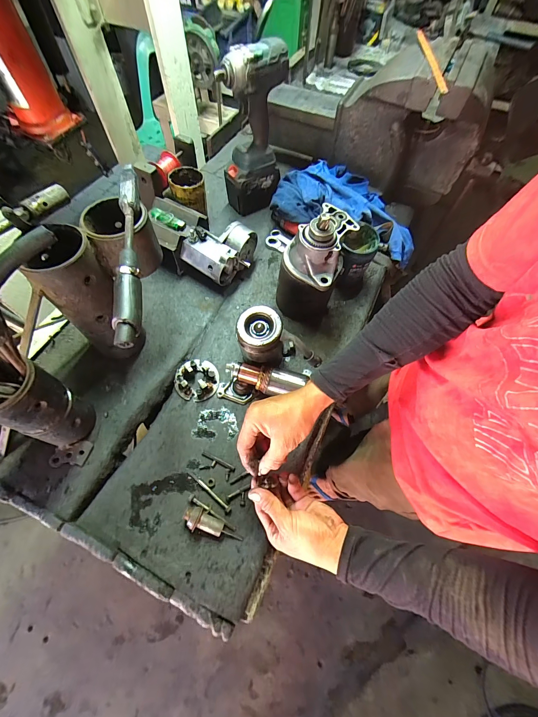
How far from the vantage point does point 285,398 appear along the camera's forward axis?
1.279 ft

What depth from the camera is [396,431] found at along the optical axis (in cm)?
46.6

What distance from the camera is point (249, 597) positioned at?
42.0 cm

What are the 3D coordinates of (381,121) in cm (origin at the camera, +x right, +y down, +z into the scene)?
(24.6, -52.1, 64.1)

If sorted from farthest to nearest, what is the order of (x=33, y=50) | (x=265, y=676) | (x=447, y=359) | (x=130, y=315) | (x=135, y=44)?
(x=135, y=44) → (x=265, y=676) → (x=33, y=50) → (x=447, y=359) → (x=130, y=315)

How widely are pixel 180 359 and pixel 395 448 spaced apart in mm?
412

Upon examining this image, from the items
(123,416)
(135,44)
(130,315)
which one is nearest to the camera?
(130,315)

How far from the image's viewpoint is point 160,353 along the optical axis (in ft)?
1.87

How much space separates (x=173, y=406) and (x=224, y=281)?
0.941 ft

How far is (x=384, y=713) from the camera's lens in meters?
0.93

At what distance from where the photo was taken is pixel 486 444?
28.7cm

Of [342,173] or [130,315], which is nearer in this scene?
[130,315]

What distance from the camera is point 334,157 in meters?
0.74

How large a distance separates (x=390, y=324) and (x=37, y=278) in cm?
43.9

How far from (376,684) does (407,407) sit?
1.17m

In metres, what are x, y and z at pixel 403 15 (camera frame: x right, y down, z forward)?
(0.572, -1.456, 1.238)

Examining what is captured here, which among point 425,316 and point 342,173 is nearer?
point 425,316

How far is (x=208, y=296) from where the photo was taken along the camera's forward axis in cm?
63.0

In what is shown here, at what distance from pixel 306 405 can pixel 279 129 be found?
2.493ft

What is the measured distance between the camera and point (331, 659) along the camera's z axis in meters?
1.02

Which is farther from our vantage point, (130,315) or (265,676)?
(265,676)

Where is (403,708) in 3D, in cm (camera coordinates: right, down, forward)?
(43.3, 113.2, 94.3)

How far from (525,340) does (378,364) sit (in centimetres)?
15.2
